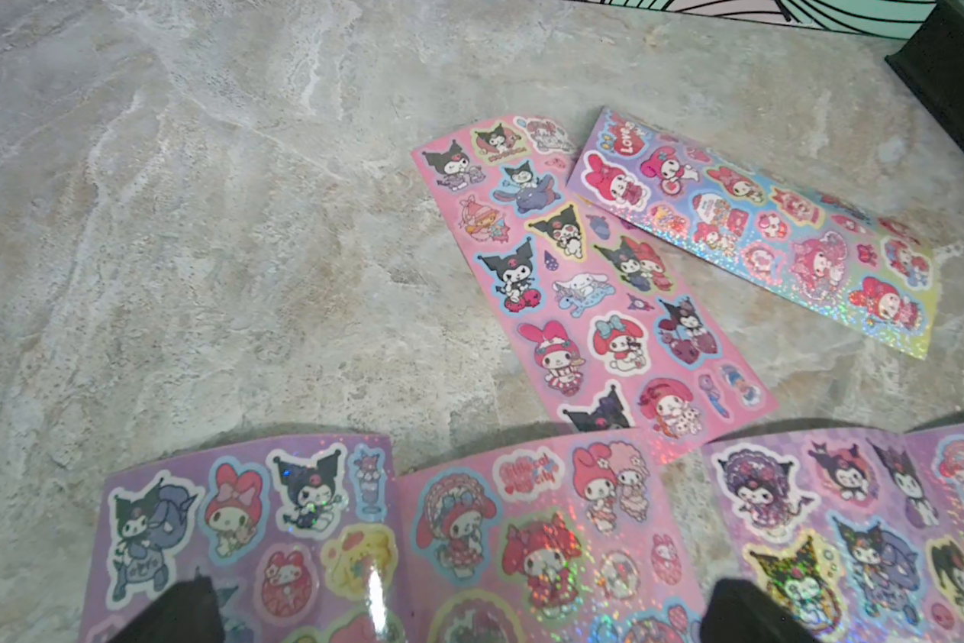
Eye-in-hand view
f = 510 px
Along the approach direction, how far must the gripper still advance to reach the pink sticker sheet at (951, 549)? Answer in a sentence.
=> Moving straight along its axis, the tool tip reaches the level of the pink sticker sheet at (951, 549) after 0.060m.
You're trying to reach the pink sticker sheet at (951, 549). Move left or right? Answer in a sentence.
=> Relative to the gripper, the pink sticker sheet at (951, 549) is on the right.
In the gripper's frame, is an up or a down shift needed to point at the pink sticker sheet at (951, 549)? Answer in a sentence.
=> In the gripper frame, the vertical direction toward the pink sticker sheet at (951, 549) is down.
